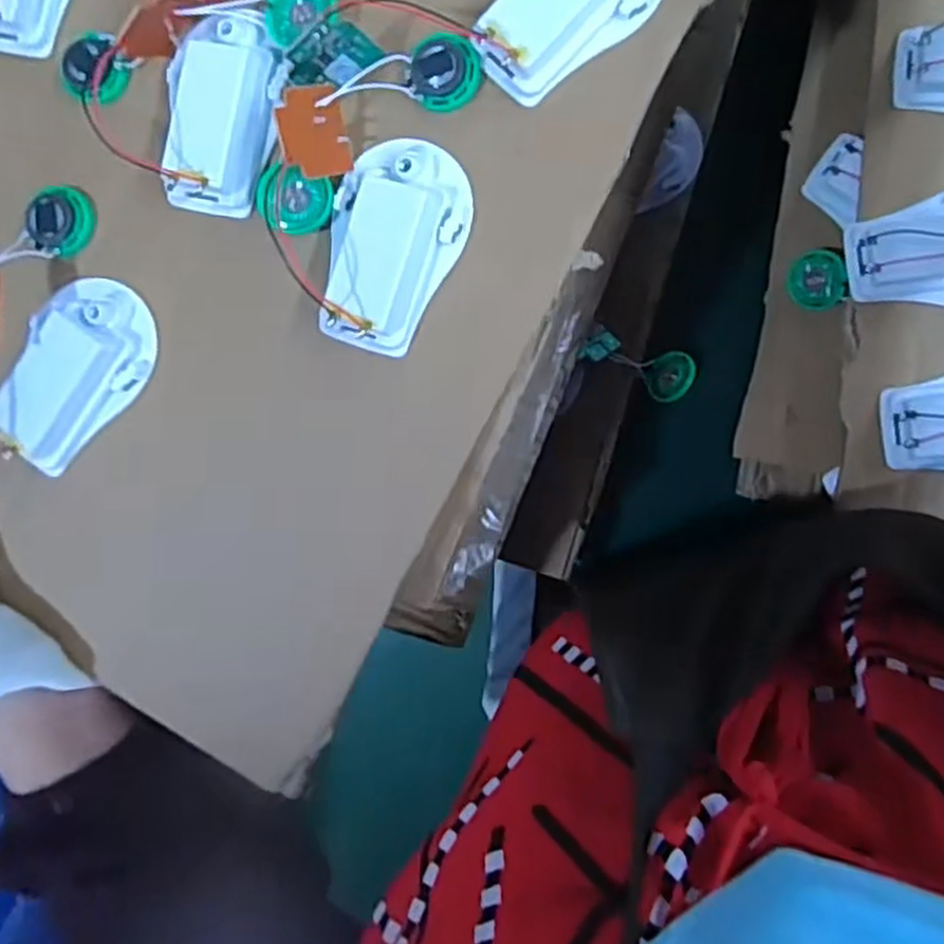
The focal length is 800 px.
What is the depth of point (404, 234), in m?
0.290
